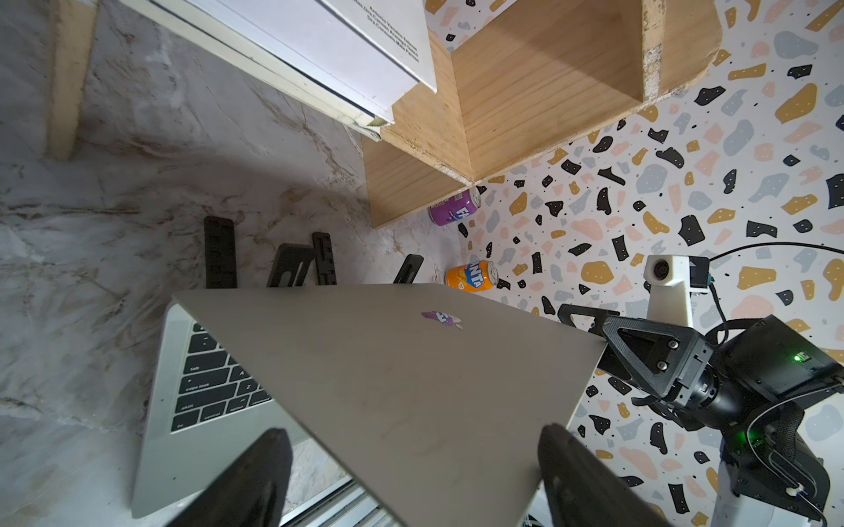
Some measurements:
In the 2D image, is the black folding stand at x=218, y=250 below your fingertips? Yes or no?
No.
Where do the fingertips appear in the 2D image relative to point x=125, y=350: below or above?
Below.
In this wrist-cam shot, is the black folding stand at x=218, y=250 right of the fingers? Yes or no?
No.
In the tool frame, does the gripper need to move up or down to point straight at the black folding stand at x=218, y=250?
down
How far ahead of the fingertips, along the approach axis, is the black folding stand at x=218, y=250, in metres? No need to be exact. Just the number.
0.25
